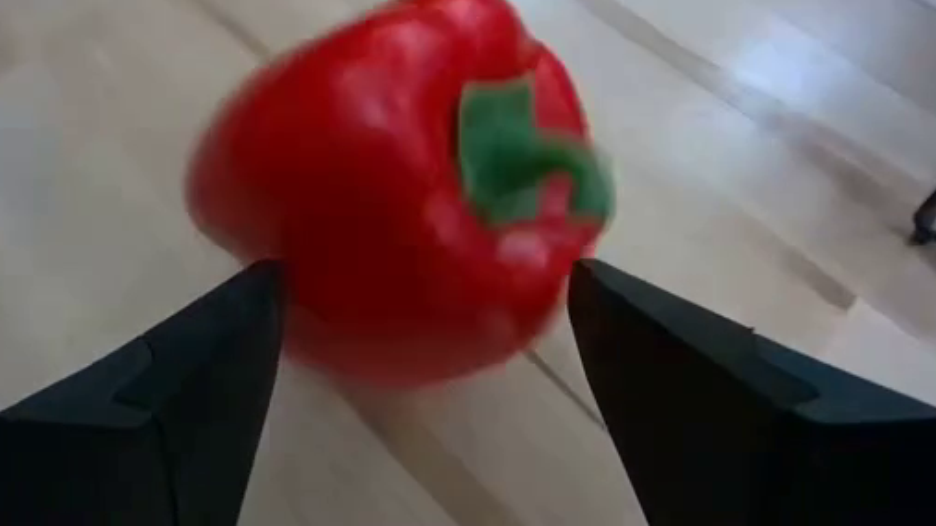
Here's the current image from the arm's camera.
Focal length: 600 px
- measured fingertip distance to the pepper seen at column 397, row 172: 2.6cm
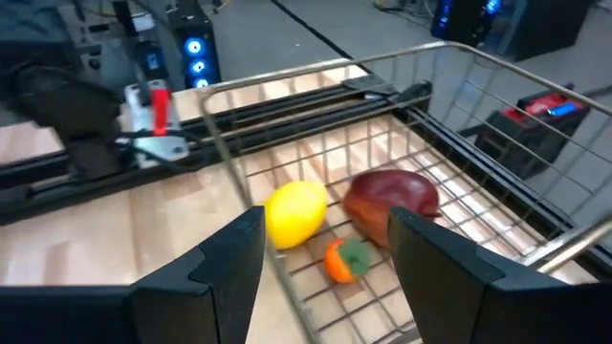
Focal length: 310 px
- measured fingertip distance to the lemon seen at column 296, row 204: 15.0cm
